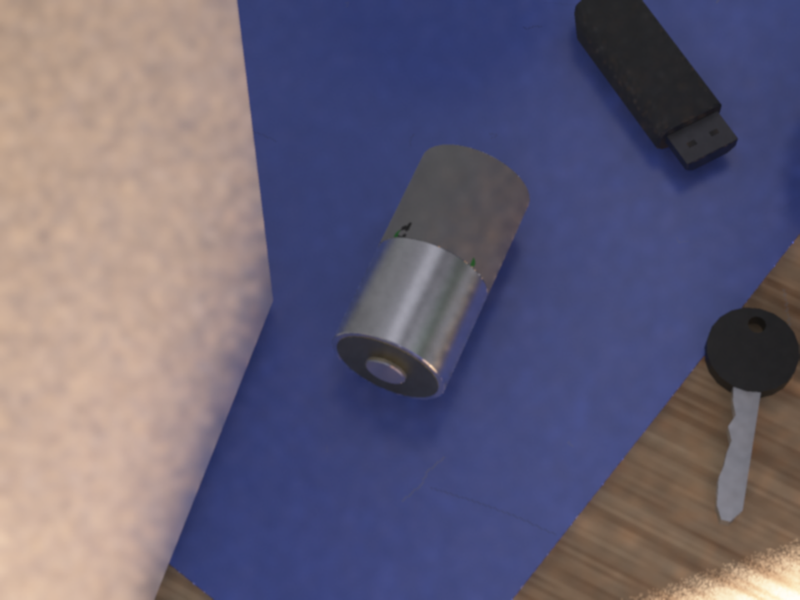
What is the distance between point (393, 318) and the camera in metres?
0.369

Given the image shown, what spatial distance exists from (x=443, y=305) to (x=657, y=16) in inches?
4.24

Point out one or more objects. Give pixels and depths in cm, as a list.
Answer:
- plug (654,80): 41.6 cm

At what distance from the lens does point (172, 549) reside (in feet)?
1.212

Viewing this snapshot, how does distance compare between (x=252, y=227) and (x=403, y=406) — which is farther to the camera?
(x=403, y=406)

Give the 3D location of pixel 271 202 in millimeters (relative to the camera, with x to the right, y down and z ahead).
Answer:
(-30, -22, 411)

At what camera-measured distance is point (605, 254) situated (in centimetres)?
40.6

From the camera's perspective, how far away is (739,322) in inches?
15.52

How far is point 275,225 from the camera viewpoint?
0.408 metres

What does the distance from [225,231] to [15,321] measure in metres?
0.102

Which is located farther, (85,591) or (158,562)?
(158,562)

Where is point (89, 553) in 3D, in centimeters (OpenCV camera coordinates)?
(-5.3, 4.3, 30.6)

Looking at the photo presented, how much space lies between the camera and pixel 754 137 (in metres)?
0.420

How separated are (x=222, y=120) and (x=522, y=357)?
11.1cm

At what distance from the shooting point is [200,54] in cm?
28.5

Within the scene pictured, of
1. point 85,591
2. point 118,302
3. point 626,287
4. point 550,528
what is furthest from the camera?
point 626,287

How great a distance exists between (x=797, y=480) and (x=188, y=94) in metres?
0.169

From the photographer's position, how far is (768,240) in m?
0.408
